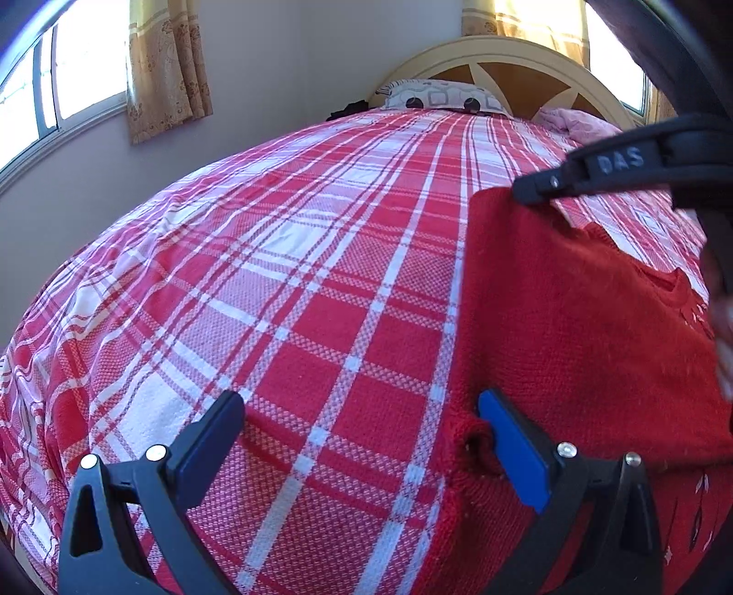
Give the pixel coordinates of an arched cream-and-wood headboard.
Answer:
[513, 68]

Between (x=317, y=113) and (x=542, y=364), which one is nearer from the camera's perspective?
(x=542, y=364)

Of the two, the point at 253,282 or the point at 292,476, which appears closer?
the point at 292,476

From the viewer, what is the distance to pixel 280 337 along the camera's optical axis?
14.2 centimetres

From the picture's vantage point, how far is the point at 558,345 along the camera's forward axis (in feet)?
0.37

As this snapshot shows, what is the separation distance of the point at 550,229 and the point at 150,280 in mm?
316

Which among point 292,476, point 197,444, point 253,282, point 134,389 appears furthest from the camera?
point 253,282

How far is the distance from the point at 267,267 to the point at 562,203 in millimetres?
344

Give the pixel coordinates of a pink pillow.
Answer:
(572, 121)

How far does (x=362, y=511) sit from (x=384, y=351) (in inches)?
2.92

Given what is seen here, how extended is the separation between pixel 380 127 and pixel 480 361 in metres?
0.66

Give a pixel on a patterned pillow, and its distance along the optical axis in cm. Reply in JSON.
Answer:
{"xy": [440, 94], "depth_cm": 93.0}

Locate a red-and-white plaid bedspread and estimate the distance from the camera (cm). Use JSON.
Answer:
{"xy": [298, 283], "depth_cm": 17.2}

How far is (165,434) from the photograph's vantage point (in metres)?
0.10

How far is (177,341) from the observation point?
5.61 inches

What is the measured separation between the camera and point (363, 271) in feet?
0.58

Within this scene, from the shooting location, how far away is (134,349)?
0.14 m

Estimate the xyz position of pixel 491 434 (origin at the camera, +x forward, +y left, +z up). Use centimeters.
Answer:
(8.9, -5.0, -4.5)

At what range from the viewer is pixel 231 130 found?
1.14m

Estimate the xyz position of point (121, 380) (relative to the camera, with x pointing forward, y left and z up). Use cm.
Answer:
(12.2, 14.5, -4.2)

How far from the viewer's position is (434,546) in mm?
70

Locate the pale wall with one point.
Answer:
(284,55)
